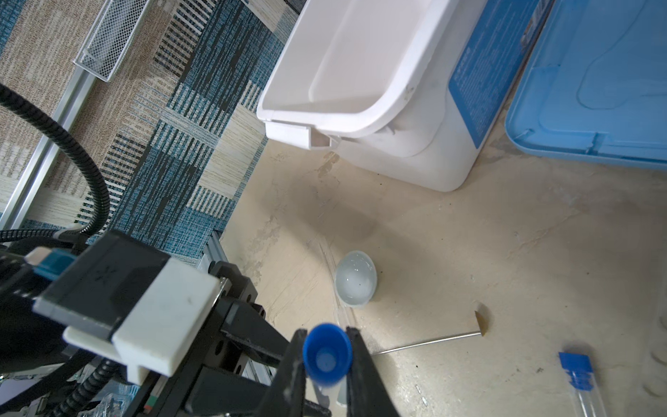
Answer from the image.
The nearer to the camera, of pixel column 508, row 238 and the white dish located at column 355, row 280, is pixel column 508, row 238.
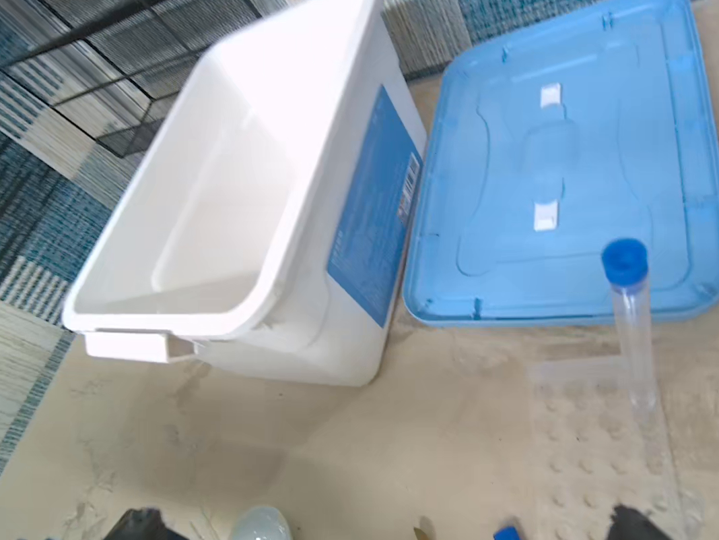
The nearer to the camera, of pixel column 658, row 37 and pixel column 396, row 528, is pixel column 396, row 528.
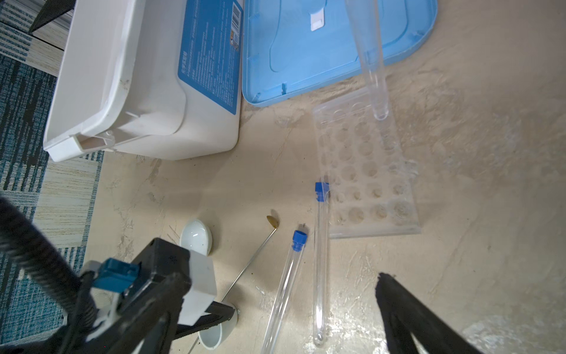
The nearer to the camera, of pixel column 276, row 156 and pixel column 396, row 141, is pixel column 396, row 141.
